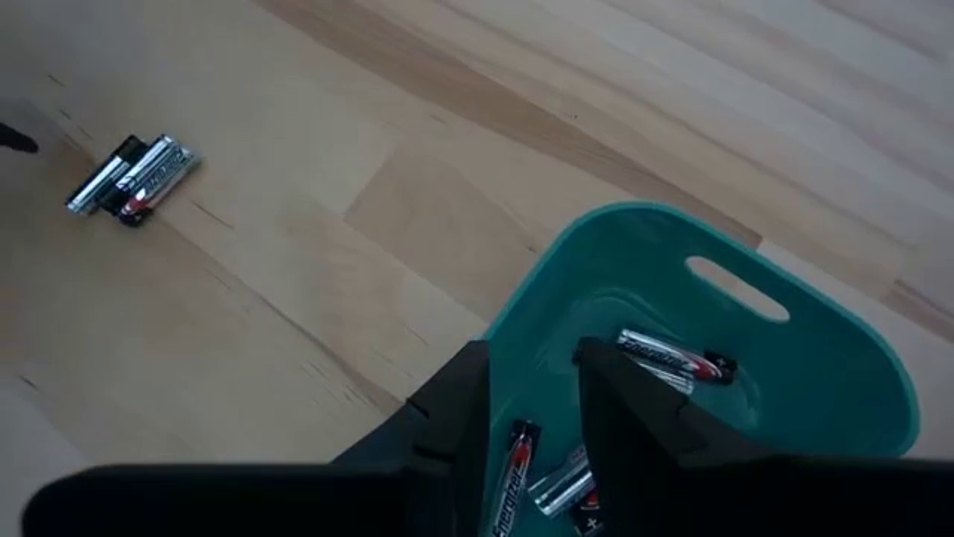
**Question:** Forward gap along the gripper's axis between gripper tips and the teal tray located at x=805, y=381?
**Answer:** Roughly 3.4 cm.

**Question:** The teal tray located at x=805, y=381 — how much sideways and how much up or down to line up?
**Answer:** That's 9.2 cm to the right and 3.0 cm down.

